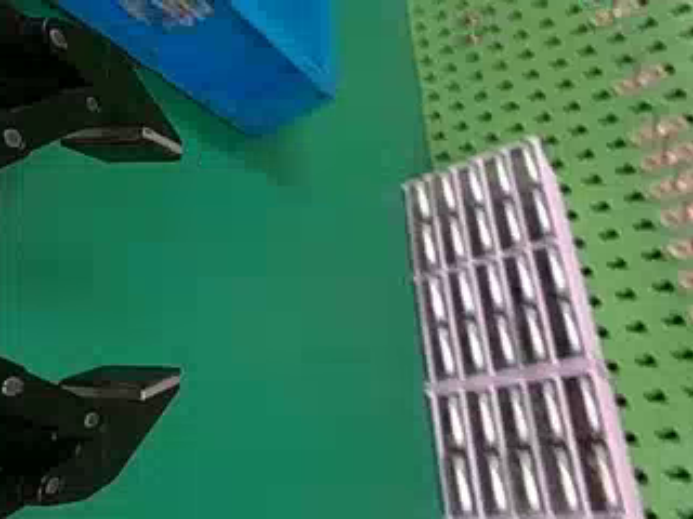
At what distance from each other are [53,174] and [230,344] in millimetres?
170

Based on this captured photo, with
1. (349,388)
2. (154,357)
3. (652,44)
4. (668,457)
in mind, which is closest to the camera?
(154,357)

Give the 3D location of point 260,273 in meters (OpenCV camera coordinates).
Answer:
(-0.077, 0.013, 0.432)

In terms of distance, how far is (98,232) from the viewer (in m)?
0.313

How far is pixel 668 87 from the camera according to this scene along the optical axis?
2.331 ft

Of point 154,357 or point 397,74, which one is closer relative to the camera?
point 154,357

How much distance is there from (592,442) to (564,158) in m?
0.477

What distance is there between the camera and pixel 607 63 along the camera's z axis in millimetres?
779

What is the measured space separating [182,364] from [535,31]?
889 millimetres

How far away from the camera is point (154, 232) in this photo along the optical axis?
34.9cm

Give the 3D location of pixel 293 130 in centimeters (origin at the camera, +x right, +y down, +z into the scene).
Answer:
(-6.0, -14.8, 54.4)

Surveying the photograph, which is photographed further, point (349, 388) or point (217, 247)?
point (349, 388)

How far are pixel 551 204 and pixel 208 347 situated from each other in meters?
0.487

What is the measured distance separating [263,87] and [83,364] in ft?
0.856

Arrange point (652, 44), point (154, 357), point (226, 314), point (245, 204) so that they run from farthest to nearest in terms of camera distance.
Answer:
1. point (652, 44)
2. point (245, 204)
3. point (226, 314)
4. point (154, 357)

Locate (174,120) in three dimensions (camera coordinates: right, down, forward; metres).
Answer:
(-0.140, -0.115, 0.394)

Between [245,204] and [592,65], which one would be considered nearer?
[245,204]

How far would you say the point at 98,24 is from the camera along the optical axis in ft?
1.145

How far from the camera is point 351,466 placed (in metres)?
0.469

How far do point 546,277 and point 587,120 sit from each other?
35.1cm

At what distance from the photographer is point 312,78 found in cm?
39.5

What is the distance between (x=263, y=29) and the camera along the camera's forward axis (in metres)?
0.349

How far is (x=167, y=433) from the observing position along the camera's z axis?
314 millimetres
